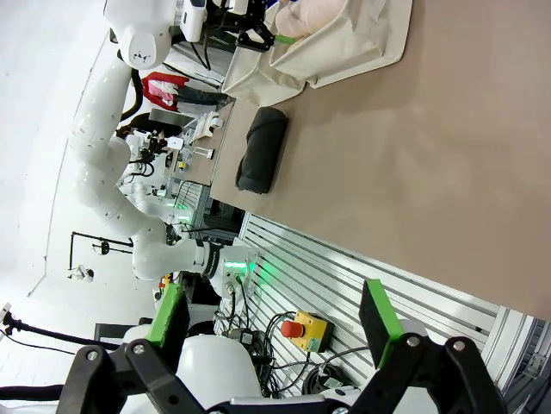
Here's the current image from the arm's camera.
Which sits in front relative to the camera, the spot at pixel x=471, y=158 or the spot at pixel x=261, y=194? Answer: The spot at pixel x=471, y=158.
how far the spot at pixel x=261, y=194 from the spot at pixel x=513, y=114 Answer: Around 60.3 centimeters.
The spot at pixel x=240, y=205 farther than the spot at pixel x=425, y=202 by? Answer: Around 52.3 centimeters.
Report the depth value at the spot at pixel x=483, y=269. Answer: Around 27.3 centimeters.
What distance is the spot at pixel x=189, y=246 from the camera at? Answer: Around 99.9 centimeters.
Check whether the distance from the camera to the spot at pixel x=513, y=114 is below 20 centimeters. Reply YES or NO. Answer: NO.
